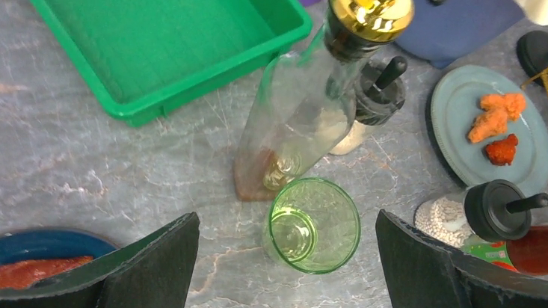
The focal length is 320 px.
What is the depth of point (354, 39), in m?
0.132
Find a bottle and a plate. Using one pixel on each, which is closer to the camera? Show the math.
Bottle: at (306, 95), depth: about 17.6 cm
Plate: at (470, 81), depth: about 49.1 cm
Depths: 17.6 < 49.1
Closer to the camera: bottle
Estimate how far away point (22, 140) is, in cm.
31.0
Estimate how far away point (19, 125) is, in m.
0.313
